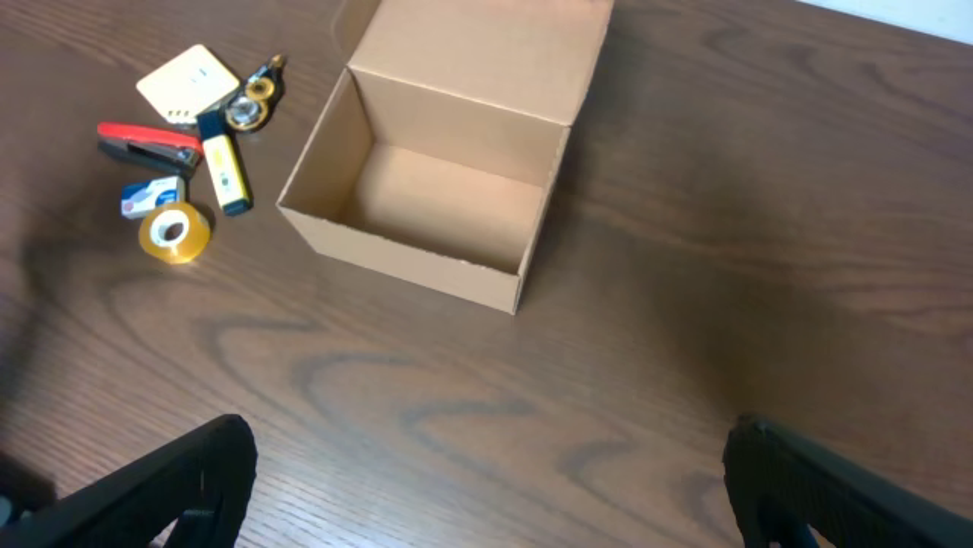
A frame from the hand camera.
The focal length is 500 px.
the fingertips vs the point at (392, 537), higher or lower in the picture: Higher.
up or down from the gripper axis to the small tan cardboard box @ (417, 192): Down.
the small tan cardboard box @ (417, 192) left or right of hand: Left.
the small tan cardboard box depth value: 0.477 meters.
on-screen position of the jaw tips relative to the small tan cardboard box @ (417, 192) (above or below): Below.
